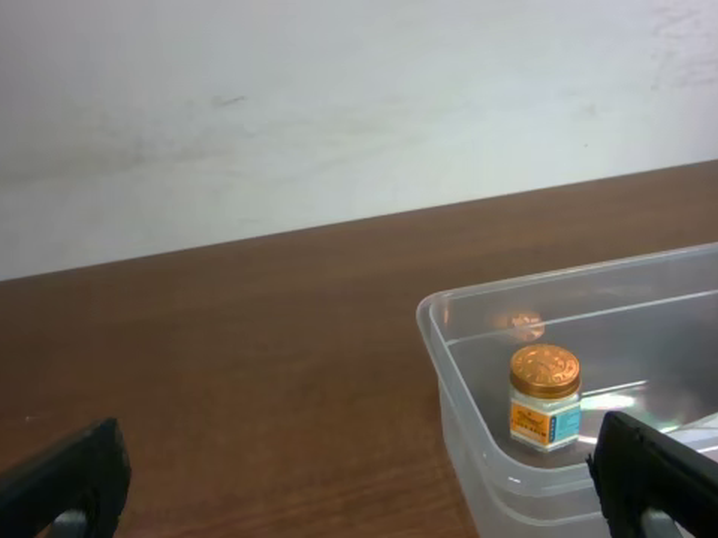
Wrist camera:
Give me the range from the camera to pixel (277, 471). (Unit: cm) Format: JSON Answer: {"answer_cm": 30.6}
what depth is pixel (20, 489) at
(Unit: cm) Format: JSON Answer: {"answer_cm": 6.7}
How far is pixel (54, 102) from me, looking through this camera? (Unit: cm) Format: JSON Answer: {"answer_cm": 52.2}
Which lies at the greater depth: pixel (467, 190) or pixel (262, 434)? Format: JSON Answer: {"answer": "pixel (467, 190)"}
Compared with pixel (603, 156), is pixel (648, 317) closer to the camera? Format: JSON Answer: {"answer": true}
